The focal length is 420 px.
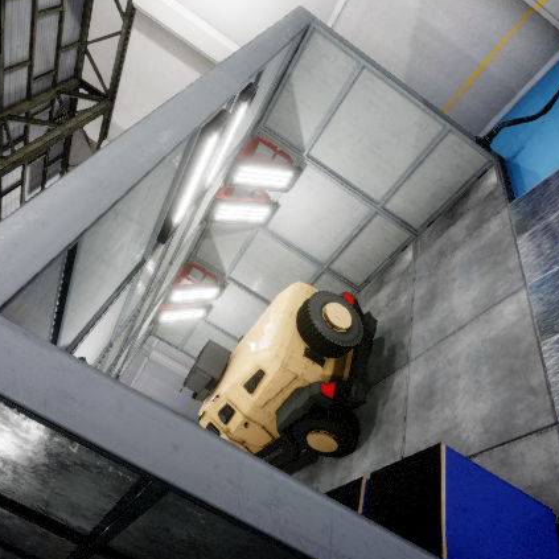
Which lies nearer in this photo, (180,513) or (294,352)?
(180,513)

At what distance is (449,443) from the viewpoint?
4697 millimetres

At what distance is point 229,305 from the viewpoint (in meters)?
12.1

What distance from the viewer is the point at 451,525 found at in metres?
2.57

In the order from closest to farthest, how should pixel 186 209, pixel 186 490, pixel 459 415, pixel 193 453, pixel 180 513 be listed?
pixel 186 490
pixel 193 453
pixel 180 513
pixel 459 415
pixel 186 209

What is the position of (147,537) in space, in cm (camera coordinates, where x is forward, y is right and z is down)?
(260, -88, 172)

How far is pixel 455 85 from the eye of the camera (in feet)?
31.1

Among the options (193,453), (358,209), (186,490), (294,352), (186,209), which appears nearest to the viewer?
(186,490)

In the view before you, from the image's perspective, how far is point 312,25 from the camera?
7549 mm

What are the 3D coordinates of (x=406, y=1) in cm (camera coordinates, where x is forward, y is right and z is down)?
(888, 239, -523)

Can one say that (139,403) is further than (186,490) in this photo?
Yes

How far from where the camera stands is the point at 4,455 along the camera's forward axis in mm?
2323

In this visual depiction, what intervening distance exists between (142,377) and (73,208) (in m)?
18.6

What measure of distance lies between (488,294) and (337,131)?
4.36m

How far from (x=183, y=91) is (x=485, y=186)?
5.86m

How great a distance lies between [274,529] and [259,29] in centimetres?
1020

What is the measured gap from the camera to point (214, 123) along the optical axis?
440 cm

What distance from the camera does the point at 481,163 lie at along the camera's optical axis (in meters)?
8.20

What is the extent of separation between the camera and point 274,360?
5965 millimetres

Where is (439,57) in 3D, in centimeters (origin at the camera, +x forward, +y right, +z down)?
(926, 318, -440)

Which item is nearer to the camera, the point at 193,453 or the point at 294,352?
the point at 193,453

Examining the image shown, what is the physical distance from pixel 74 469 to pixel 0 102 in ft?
31.7

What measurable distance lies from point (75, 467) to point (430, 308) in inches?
236
